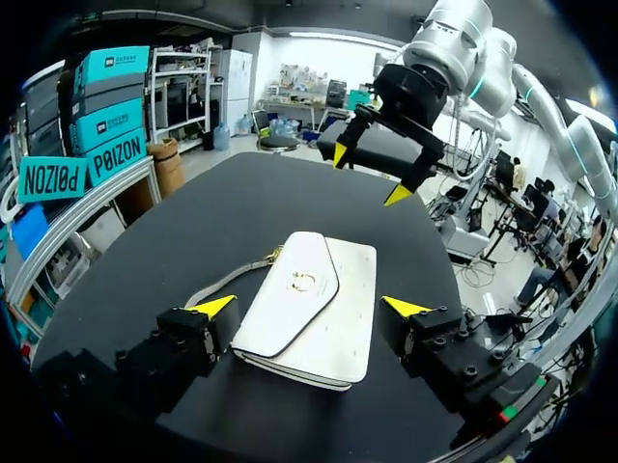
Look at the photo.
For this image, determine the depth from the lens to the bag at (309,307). 20.2 cm.
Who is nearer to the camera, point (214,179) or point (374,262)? Point (374,262).
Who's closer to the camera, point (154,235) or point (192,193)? Point (154,235).
